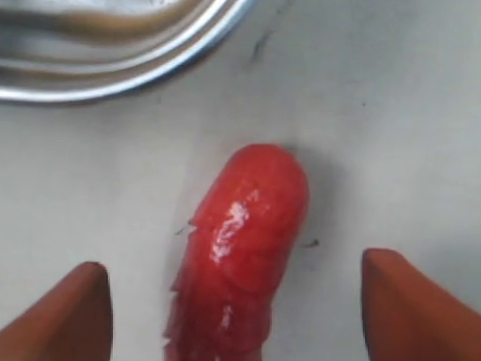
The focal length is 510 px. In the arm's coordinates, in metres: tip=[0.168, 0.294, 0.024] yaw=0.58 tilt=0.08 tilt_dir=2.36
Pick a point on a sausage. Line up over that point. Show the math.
Sausage: at (236, 281)
Spot straight below the gripper: (240, 285)
Offset right in the image ≈ -0.001 m
Offset up in the image ≈ 0.001 m
Image right, in the arm's axes = (cos(yaw), sin(yaw)) = (cos(0.58), sin(0.58)) = (0.836, 0.548)
Image up, in the arm's axes = (-sin(yaw), cos(yaw)) = (-0.548, 0.836)
Move = offset right · image right + offset up · image up = -0.001 · (0.836, 0.548) + 0.001 · (-0.548, 0.836) = (-0.001, 0.000) m
Goal = tip + move = (0.168, 0.294) + (-0.001, 0.000) = (0.167, 0.294) m
Length of the move = √((-0.001)² + 0.000²) = 0.001 m
Lined up before moving (within 0.02 m)? 0.001 < 0.02, so yes
